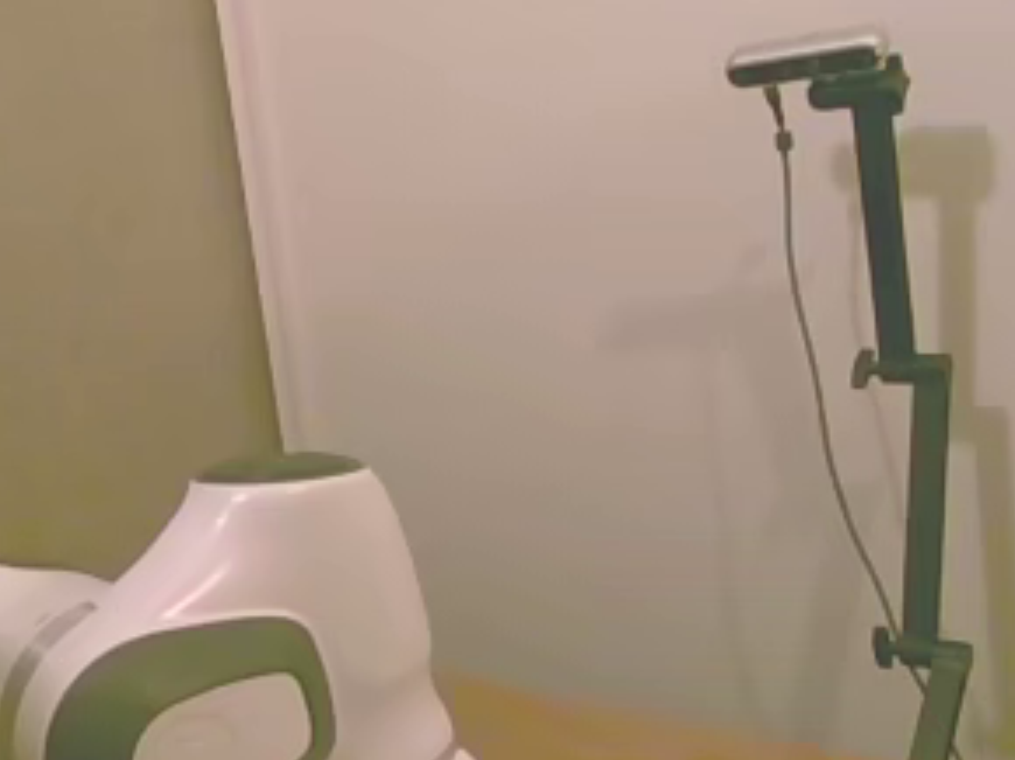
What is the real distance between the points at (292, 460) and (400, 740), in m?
0.118
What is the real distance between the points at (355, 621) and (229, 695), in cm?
6.4
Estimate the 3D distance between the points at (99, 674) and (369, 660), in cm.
10.8
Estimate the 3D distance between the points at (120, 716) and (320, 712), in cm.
7.7
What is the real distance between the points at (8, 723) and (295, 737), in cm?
10.4
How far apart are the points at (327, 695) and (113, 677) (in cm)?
8.3
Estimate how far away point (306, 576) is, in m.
0.512
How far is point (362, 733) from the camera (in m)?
0.532
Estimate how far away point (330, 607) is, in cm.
51.7
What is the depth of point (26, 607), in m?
0.538
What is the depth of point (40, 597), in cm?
54.2
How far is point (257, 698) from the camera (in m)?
0.485
